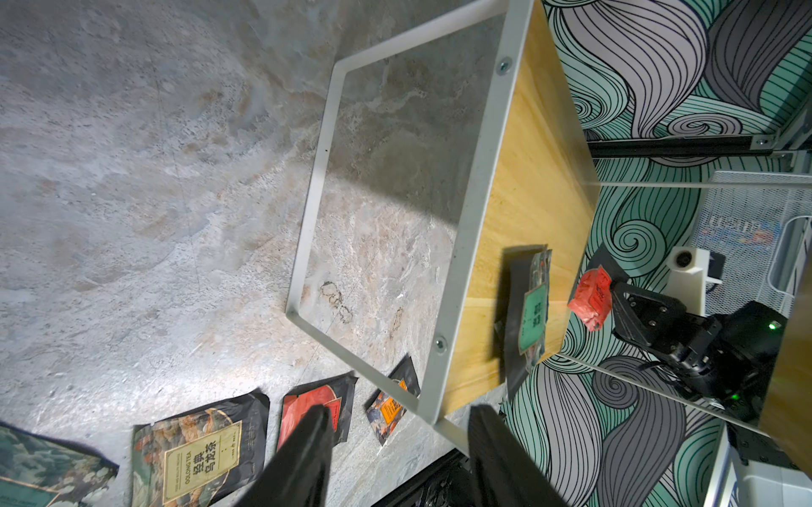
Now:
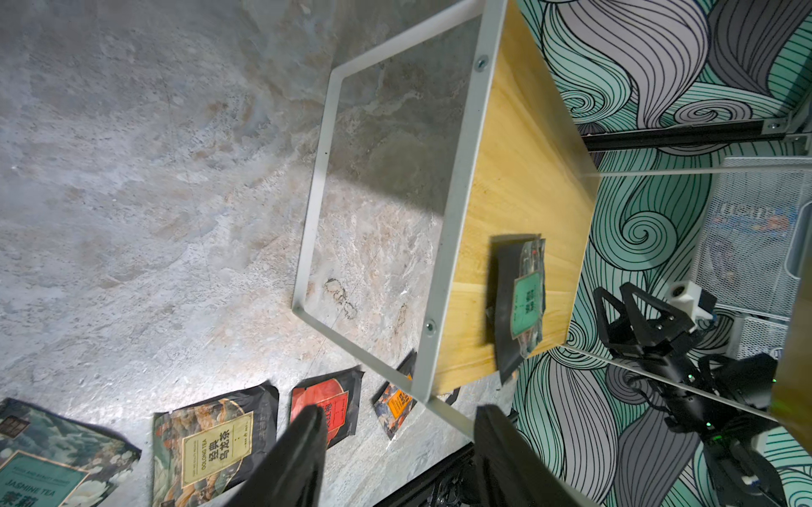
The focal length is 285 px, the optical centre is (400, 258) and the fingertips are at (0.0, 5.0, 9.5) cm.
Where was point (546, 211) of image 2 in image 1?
[553, 220]
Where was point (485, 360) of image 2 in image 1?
[490, 375]
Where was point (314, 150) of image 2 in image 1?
[313, 146]
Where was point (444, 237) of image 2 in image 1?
[458, 249]
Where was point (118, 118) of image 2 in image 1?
[100, 103]
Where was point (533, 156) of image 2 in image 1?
[546, 165]
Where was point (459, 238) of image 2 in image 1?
[475, 251]
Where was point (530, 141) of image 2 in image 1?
[544, 150]
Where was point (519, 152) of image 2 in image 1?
[534, 161]
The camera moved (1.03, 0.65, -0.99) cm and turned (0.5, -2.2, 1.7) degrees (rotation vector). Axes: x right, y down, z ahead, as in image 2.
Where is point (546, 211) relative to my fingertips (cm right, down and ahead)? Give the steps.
Same point in image 1: (553, 220)
Lens distortion: small
Corrected for the turn = (553, 220) rotated by (-0.5, 2.2, -1.7) degrees = (566, 217)
Disparity in x = 566 − 546 = 20 px
Pixels from centre = 566 − 400 = 166 px
Depth = (focal length × move right − pixels from centre × move ahead) / disparity = (285 × 1.03 − 166 × (-0.99)) / 20 = (293.55 − (-164.34)) / 20 = 457.89 / 20 = 22.9 cm
Right of the camera ≈ 11.8 cm
Down from the camera ≈ -3.6 cm
Offset = (right, down, depth) − fingertips = (11.8, -3.6, 22.9) − (0.0, 5.0, 9.5) = (11.8, -8.6, 13.4) cm
If I closed now, would that point be between the fingertips? no
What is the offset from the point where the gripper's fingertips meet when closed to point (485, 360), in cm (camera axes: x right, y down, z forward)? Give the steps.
Same point in image 1: (490, 375)
Lens distortion: small
Corrected for the turn = (490, 375) rotated by (-0.5, 2.2, -1.7) degrees = (506, 377)
Disparity in x = 506 − 485 = 21 px
Pixels from centre = 506 − 400 = 106 px
Depth = (focal length × move right − pixels from centre × move ahead) / disparity = (285 × 1.03 − 106 × (-0.99)) / 21 = (293.55 − (-104.94)) / 21 = 398.49 / 21 = 19.0 cm
Right of the camera ≈ 5.7 cm
Down from the camera ≈ 6.4 cm
Offset = (right, down, depth) − fingertips = (5.7, 6.4, 19.0) − (0.0, 5.0, 9.5) = (5.7, 1.4, 9.5) cm
If I closed now, would that point be between the fingertips? no
